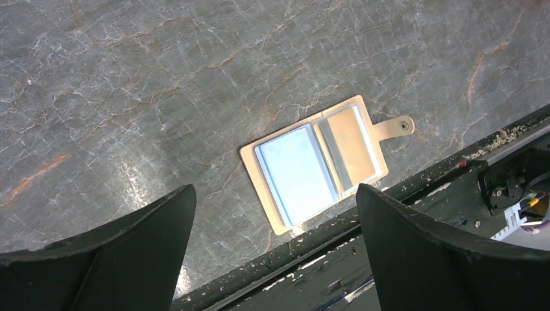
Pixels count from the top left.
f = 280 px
Between the spot at pixel column 477, row 254 and the spot at pixel column 329, row 158, which is further from where the shot was taken?
(a) the spot at pixel column 329, row 158
(b) the spot at pixel column 477, row 254
a

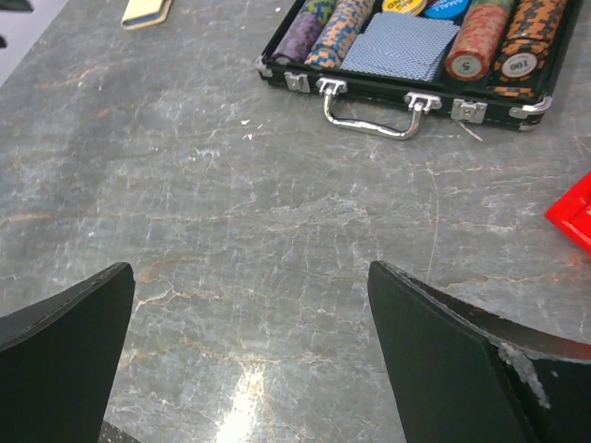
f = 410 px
Between the spot at pixel column 539, row 318 and the spot at pixel column 445, row 19, which is further from where the shot was taken?
(a) the spot at pixel column 539, row 318
(b) the spot at pixel column 445, row 19
b

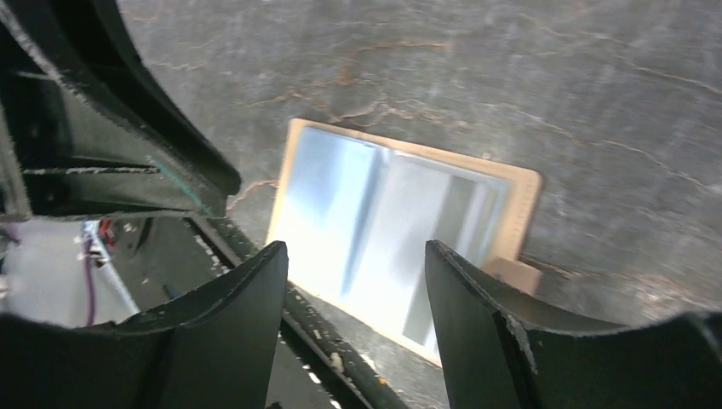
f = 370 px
Between the spot at pixel column 106, row 270 and the spot at pixel column 450, row 388, which is further from where the shot was taken?
(a) the spot at pixel column 106, row 270
(b) the spot at pixel column 450, row 388
a

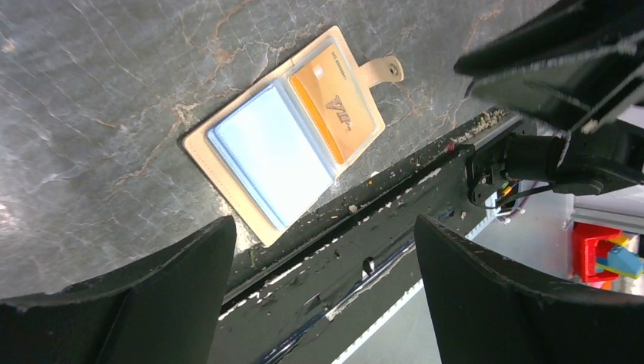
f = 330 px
Between the spot at pixel column 213, row 52 and the spot at pixel column 293, row 345, which is further from where the shot was taken?
(a) the spot at pixel column 293, row 345
(b) the spot at pixel column 213, row 52
a

